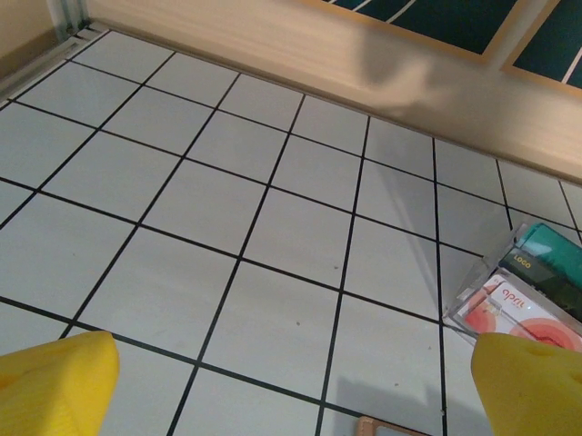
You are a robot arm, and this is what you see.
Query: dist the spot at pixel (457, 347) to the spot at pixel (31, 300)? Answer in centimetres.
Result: 36.0
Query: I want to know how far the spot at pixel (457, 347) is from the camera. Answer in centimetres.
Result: 32.7
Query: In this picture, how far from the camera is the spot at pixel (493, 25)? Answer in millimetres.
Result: 443
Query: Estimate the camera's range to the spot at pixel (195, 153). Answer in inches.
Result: 16.0
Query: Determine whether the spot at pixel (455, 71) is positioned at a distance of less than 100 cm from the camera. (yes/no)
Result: Yes.
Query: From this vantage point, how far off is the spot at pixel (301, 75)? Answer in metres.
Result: 0.543
